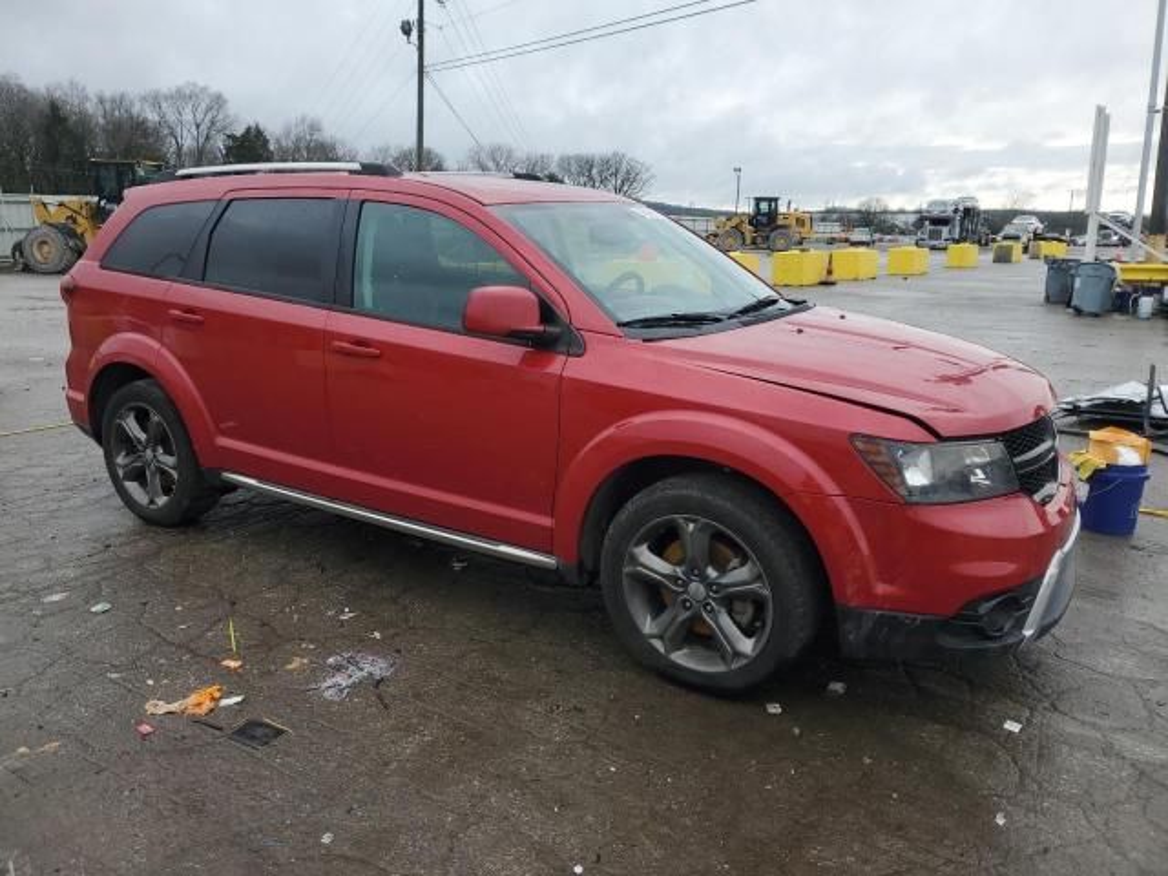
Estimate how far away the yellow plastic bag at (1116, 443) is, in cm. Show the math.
Opposite edges: (1088, 444), (1152, 447)
Actual size ≈ 34.4 cm
Apparent size = sqrt((1152 - 1088)^2 + (447 - 444)^2) = 64 px
Focal length ≈ 950 px
Depth = focal length * actual size / apparent size = 950 * 34.4 / 64 = 510.6 cm
